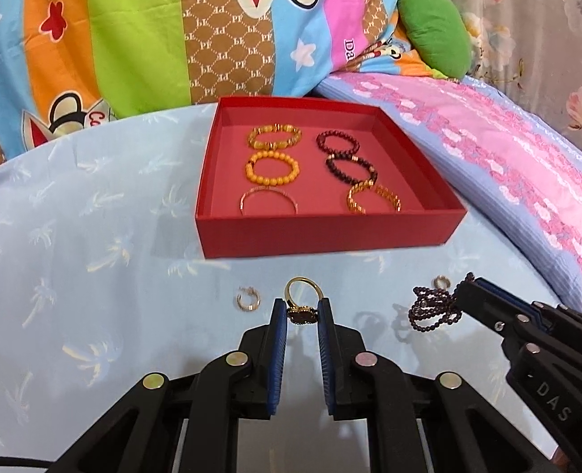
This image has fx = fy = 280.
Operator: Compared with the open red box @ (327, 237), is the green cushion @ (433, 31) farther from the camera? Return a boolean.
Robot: true
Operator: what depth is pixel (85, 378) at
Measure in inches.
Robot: roughly 5.5 in
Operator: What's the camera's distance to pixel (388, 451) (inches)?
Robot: roughly 1.7 in
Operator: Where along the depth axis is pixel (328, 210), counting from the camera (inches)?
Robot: roughly 10.9 in
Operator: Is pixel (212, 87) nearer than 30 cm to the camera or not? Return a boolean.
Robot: false
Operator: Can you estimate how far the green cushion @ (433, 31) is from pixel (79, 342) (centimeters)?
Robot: roughly 99.1 cm
